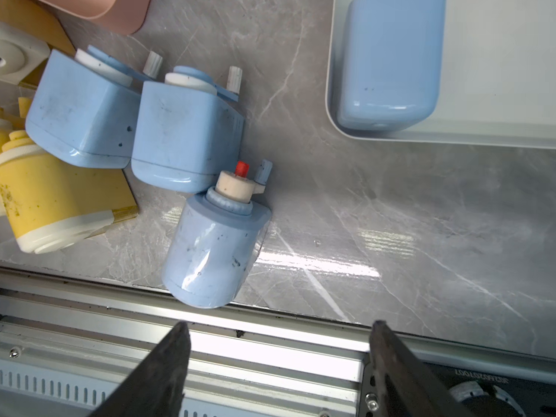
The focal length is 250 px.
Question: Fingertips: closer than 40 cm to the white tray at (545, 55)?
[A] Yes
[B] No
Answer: [A] Yes

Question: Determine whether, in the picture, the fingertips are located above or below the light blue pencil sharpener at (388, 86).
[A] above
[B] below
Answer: [B] below

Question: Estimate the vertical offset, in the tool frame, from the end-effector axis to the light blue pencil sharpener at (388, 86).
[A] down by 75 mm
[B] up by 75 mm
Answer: [B] up by 75 mm

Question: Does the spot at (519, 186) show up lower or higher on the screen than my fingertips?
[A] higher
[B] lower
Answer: [A] higher

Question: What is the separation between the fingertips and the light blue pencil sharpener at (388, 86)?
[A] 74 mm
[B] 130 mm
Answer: [B] 130 mm

